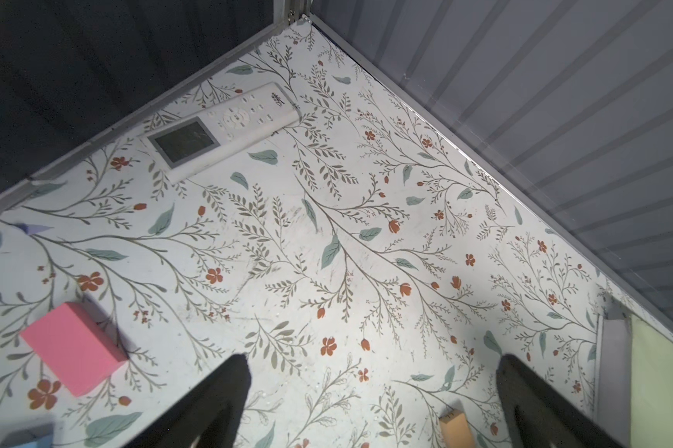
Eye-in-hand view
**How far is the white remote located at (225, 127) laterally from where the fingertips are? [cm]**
left 15.8 cm

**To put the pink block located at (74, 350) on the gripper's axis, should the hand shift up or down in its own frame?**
down

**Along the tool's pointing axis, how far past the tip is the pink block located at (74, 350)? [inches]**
about 2.7 in

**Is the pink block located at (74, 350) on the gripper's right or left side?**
left

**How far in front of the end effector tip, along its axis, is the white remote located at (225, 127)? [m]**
about 0.229 m

